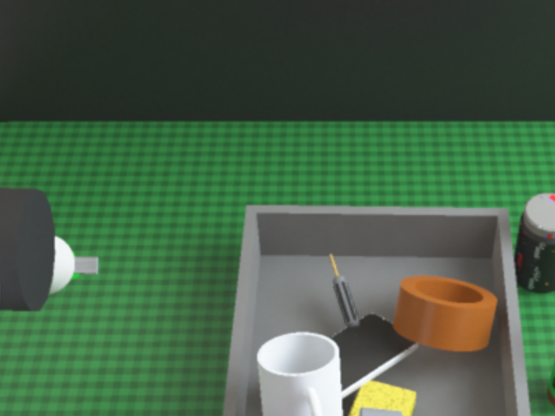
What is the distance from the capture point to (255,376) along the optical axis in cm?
117.8

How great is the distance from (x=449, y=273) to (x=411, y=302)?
6.00 inches

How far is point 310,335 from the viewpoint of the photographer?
1.046m

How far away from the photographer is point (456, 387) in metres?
1.153

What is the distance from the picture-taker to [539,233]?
1.173 meters

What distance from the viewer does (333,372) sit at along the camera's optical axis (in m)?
1.001

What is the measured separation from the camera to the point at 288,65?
140.6 centimetres

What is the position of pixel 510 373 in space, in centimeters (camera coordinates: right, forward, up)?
(23.9, 110.2, -17.0)

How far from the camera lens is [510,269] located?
117.2 centimetres

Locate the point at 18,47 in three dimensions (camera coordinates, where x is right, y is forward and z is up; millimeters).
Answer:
(-320, 1408, 198)

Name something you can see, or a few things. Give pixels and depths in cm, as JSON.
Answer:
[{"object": "mug", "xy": [300, 397], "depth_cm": 99.1}]

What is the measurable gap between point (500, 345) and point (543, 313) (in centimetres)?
7.5

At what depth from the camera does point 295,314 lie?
1.236 metres
